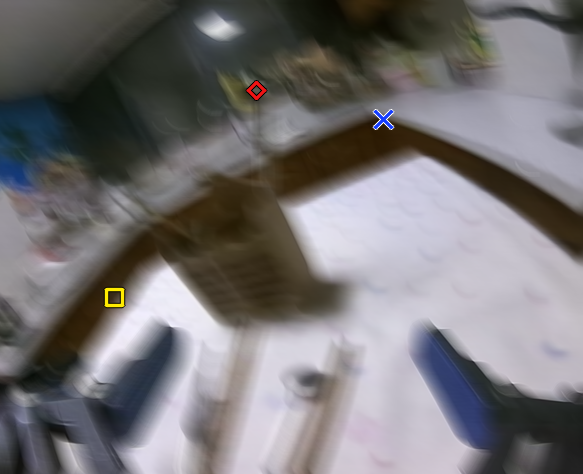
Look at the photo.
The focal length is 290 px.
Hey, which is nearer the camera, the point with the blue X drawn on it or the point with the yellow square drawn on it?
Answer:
The point with the blue X drawn on it.
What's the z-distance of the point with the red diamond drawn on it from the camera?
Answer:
Approximately 1.69 metres.
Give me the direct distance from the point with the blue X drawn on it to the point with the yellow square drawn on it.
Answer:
Approximately 1.43 metres.
